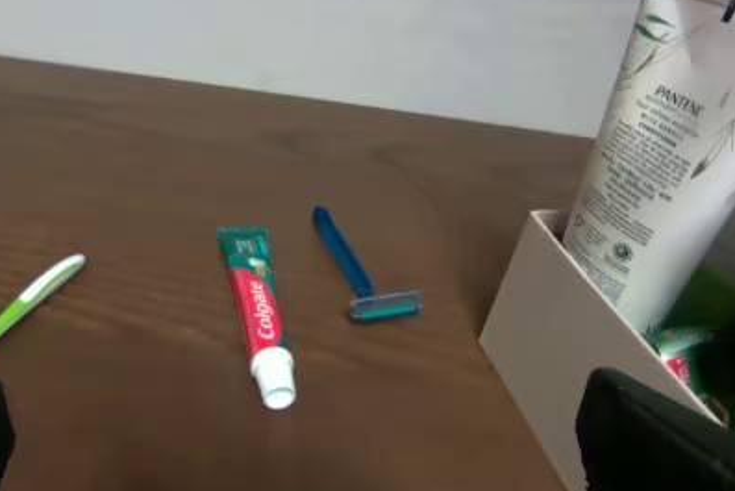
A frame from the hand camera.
To move the white lotion tube closer to the middle of the picture, which way would it have to go, right or left?
A) left
B) right
A)
For the quickest grab of the white lotion tube, should the gripper parked at the left or right edge of the picture be used?
A) left
B) right
B)
